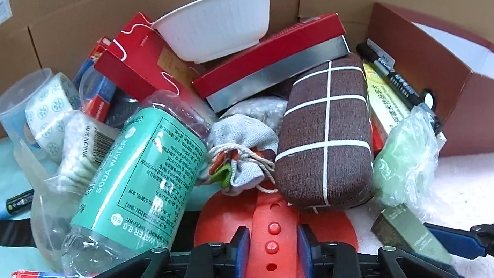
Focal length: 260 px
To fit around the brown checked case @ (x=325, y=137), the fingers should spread 6.1cm.
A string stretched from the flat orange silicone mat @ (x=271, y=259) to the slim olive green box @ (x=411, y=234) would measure 9.6cm.
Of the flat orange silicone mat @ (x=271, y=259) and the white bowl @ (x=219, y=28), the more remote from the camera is the white bowl.
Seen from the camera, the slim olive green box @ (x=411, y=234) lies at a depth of 15.5cm.
